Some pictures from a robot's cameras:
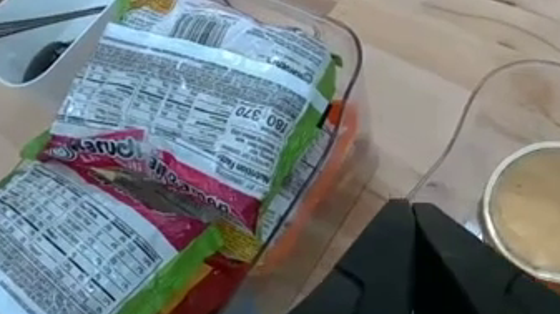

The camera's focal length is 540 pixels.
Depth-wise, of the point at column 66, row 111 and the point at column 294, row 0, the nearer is the point at column 66, row 111.
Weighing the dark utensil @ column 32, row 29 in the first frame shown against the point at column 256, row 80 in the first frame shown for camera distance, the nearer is the point at column 256, row 80 in the first frame shown.
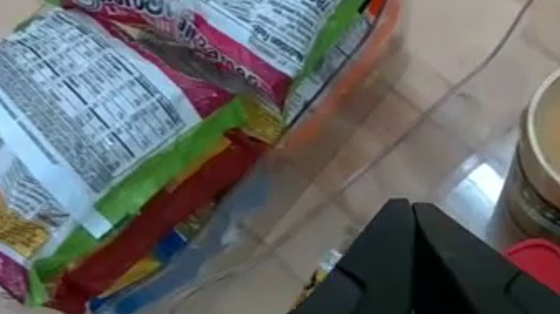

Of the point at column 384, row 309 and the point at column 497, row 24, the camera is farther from the point at column 497, row 24.
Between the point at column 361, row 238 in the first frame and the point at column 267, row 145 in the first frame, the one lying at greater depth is the point at column 267, row 145 in the first frame.
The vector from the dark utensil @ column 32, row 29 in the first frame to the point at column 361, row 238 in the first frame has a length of 46.2 cm.
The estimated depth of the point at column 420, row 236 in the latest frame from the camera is 8.6 cm.
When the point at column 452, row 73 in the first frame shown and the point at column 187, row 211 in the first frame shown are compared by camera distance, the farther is the point at column 452, row 73 in the first frame shown.
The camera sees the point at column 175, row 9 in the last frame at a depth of 24.6 cm.
